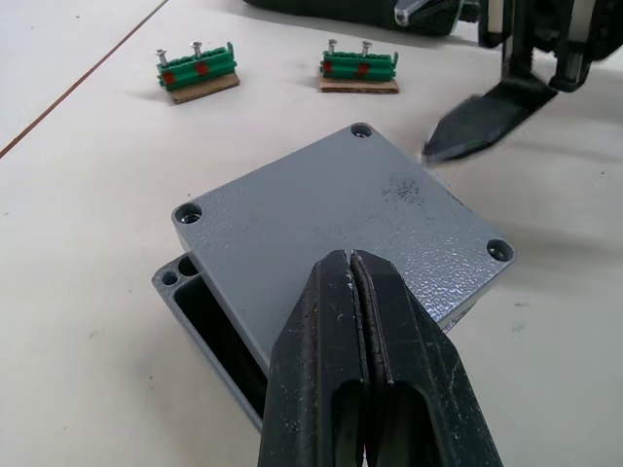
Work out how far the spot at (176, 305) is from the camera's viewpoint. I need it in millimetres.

In this image, the depth of the spot at (176, 305) is roughly 106 mm.

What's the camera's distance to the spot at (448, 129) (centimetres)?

The distance between the lens and the spot at (448, 129) is 16.7 cm.

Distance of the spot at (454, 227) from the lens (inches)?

Along the camera's viewing axis, the spot at (454, 227) is 4.7 in out.

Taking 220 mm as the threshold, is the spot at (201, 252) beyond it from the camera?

no

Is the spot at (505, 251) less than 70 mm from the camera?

no

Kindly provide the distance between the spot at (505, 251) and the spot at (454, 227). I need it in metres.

From the spot at (505, 251) to the spot at (454, 227) it is 0.016 m.

